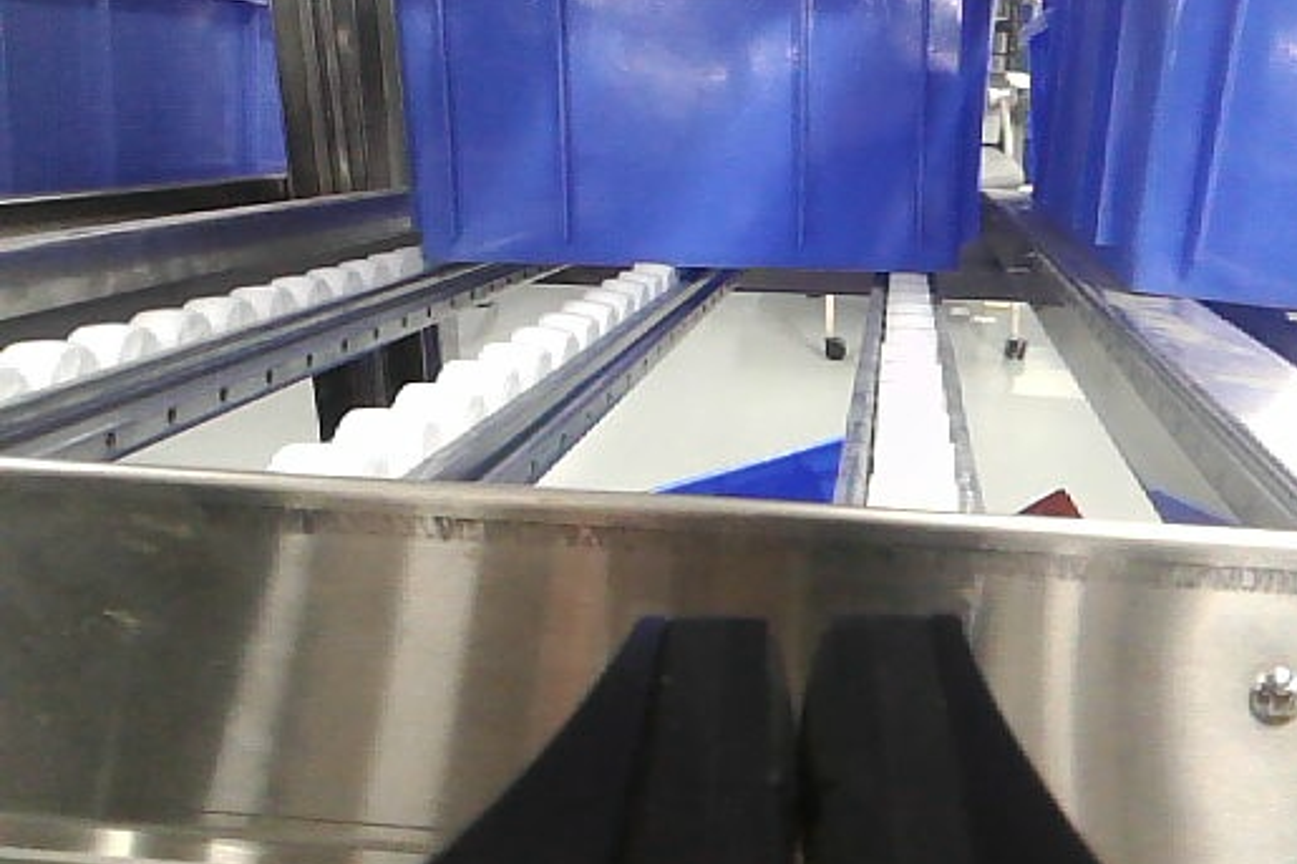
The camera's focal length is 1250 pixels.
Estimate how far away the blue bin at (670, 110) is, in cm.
69.7
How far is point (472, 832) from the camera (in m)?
0.079
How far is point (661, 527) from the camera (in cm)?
20.9
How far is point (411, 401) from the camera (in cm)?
39.3
